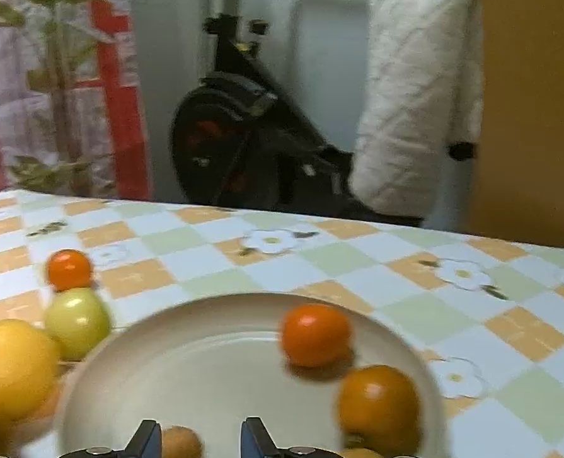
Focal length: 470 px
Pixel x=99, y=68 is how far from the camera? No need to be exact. 1043 mm
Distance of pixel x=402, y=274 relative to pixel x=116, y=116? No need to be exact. 944 mm
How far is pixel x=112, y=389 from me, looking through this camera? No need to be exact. 239 mm
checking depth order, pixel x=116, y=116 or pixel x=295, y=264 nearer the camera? pixel x=295, y=264
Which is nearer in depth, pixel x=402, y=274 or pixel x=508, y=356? pixel x=508, y=356
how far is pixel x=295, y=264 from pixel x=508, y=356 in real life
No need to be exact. 191 mm
